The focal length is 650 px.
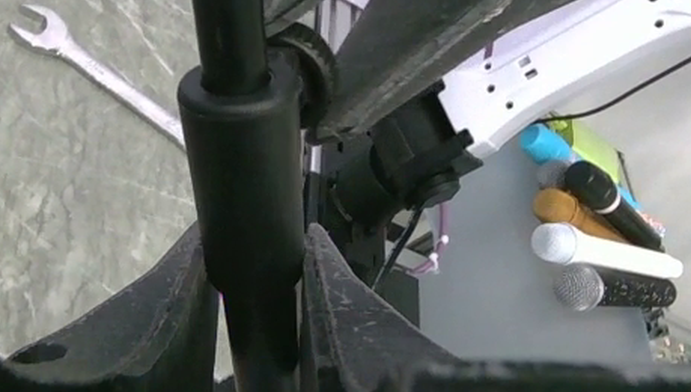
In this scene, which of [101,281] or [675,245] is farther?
[675,245]

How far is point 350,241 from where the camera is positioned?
0.575 meters

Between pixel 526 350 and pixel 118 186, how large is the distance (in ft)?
1.420

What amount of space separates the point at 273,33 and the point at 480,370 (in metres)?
0.085

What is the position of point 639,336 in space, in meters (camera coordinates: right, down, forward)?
(0.350, 0.168, 0.820)

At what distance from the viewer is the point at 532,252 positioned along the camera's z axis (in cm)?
76.3

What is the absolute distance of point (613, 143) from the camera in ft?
4.036

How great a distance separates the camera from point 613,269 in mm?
777

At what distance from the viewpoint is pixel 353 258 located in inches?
22.38

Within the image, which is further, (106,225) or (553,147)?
(553,147)

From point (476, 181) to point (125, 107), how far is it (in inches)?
16.45

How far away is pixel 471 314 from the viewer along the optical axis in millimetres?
649

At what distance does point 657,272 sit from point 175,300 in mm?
842

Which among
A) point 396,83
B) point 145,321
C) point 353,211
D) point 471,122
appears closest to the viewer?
point 145,321

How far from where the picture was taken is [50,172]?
0.442 m

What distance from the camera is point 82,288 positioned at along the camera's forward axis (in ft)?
1.379

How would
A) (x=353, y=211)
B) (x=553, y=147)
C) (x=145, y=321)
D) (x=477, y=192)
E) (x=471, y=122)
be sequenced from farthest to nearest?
1. (x=553, y=147)
2. (x=477, y=192)
3. (x=353, y=211)
4. (x=471, y=122)
5. (x=145, y=321)

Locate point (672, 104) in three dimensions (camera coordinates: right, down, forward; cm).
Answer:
(56.1, -15.9, 116.1)

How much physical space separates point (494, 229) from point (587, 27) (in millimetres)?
324

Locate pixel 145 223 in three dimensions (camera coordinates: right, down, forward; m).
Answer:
(-0.149, 0.020, 0.473)

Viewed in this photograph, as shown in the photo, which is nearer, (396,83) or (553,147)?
(396,83)

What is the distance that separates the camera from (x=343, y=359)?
0.075m

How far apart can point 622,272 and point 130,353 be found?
796mm
